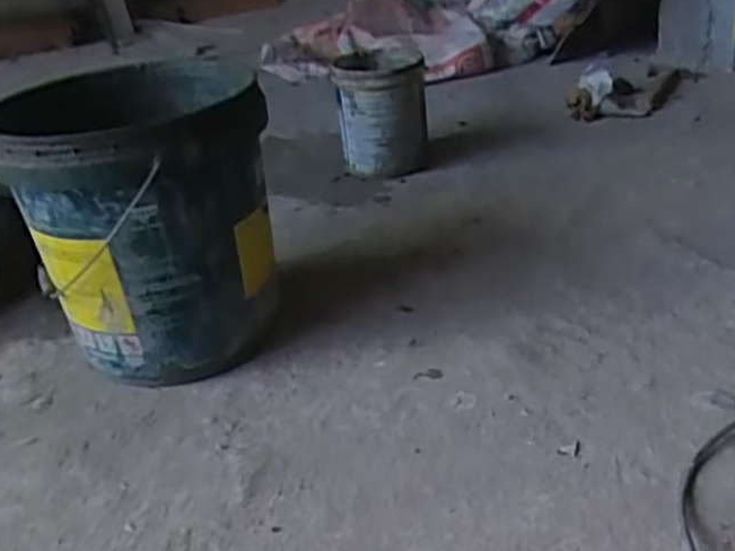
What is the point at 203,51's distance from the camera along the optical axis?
2.239 m

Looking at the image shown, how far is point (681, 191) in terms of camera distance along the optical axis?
1.225m

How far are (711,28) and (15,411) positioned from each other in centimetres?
160.3

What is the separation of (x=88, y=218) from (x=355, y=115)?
635 millimetres

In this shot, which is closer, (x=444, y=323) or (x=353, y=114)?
(x=444, y=323)

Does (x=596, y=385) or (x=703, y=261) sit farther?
(x=703, y=261)

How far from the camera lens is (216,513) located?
75.5 cm

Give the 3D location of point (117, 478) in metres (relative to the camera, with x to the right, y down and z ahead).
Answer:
(-0.254, 0.207, 0.803)

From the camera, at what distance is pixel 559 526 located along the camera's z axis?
0.700 m

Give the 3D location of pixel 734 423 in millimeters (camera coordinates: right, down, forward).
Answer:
(374, 152, 772)

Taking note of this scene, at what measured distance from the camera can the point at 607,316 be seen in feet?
3.153

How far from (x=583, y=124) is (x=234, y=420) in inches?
37.65

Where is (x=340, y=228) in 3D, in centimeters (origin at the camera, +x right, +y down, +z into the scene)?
(-4.3, -7.5, 123.7)

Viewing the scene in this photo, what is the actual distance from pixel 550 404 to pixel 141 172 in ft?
1.615

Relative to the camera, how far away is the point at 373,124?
52.65 inches

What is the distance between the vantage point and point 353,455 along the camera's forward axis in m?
0.805

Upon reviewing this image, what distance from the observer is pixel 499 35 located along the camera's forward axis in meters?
1.877

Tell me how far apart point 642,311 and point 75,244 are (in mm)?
672

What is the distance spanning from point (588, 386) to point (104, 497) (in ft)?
1.716

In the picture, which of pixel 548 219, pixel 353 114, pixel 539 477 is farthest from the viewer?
pixel 353 114

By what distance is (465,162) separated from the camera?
56.07 inches

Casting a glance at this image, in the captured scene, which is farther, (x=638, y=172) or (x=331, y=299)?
(x=638, y=172)

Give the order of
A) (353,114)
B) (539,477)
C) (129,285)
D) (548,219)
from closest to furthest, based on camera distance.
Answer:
(539,477) < (129,285) < (548,219) < (353,114)
